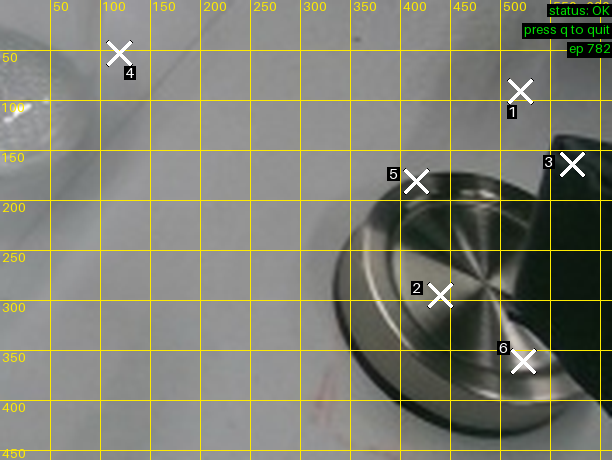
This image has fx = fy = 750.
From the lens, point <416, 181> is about 22.8 cm away.
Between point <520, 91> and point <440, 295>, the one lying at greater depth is point <520, 91>.
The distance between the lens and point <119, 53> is 25.4 cm.
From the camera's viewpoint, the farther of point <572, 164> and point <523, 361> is point <523, 361>.
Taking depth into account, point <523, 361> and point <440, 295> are 2.5 cm apart.
